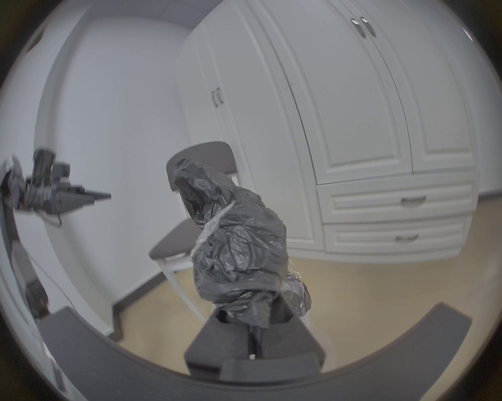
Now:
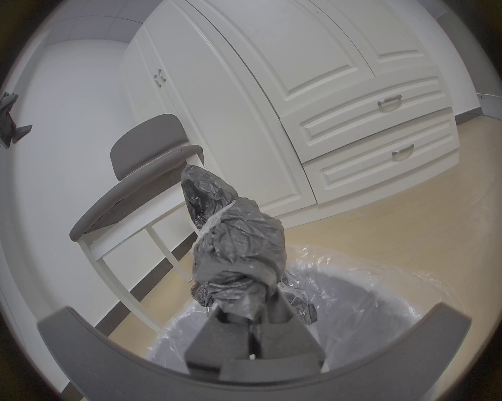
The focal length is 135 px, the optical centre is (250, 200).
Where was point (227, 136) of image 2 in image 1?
[271, 179]
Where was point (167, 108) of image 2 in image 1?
[221, 132]
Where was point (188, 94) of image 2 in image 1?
[244, 129]
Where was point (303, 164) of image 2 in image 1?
[323, 223]
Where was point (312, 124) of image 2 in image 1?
[340, 199]
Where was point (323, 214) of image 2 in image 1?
[327, 258]
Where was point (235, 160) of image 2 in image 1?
[272, 200]
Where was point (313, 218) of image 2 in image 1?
[319, 258]
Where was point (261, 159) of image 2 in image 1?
[293, 207]
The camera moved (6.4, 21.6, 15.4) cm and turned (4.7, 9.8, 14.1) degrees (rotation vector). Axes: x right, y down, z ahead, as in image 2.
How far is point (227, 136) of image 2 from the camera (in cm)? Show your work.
Same point in image 1: (271, 179)
Lens distortion: too large to triangulate
Depth ≈ 54.0 cm
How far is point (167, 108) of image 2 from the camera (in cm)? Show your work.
Same point in image 1: (221, 132)
Lens distortion: too large to triangulate
Depth ≈ 57.1 cm
